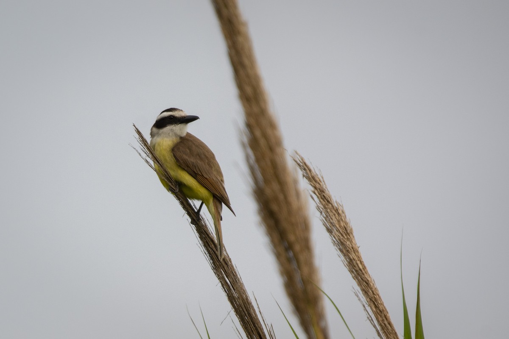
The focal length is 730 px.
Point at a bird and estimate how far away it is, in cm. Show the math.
Pixel: (190, 165)
Endpoints: (161, 112), (223, 255)
Size in pixels = √((223 - 161)² + (255 - 112)²) = 156 px
Actual size ≈ 20.5 cm
Distance from the camera = focal length × actual size / size in pixels = 730 × 20.5 / 156 = 95.9 cm
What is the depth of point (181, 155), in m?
0.959
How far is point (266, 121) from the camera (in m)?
0.487
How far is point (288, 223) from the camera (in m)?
0.488
